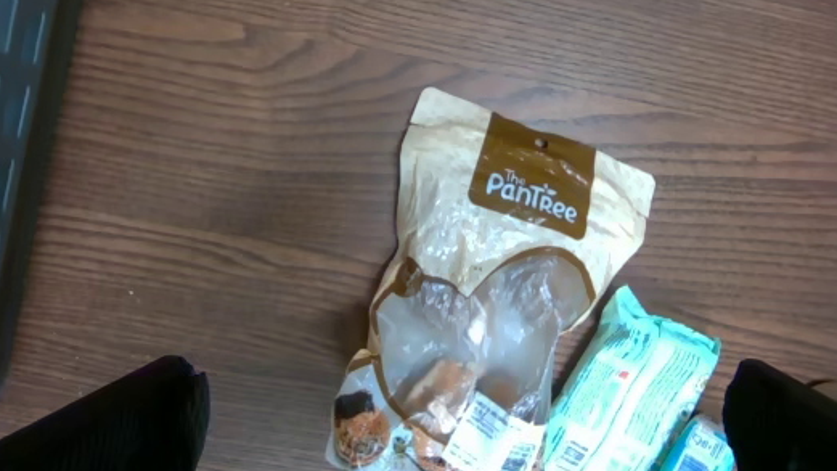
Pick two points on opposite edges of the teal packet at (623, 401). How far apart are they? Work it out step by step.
Physical size: about 6.8 cm
Edges: (571, 374), (673, 428)
Apparent size = sqrt((673 - 571)^2 + (428 - 374)^2) = 115 px
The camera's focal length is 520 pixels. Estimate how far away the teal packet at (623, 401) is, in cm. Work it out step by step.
Depth = focal length * physical size / apparent size = 520 * 6.8 / 115 = 30.7 cm
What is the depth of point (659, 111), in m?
0.327
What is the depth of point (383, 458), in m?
0.278
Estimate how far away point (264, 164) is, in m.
0.306
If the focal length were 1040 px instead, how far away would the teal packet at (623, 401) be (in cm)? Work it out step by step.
Depth = focal length * physical size / apparent size = 1040 * 6.8 / 115 = 61.5 cm
